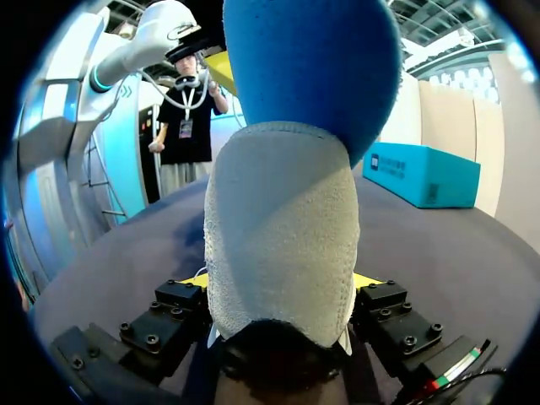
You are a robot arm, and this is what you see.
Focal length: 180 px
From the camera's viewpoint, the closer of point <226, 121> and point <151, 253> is point <151, 253>.
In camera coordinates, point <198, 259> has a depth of 18.0 cm.
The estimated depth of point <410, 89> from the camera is 124.9 cm.
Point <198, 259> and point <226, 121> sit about 183.3 cm from each other.
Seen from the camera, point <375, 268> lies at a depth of 16.2 cm.
